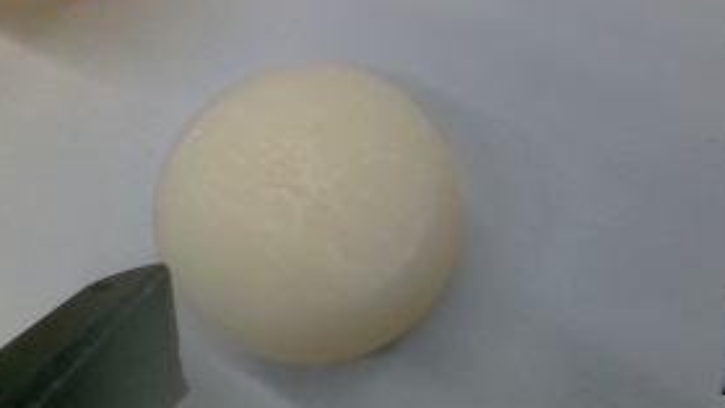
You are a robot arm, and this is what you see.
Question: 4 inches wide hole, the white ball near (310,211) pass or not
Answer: yep

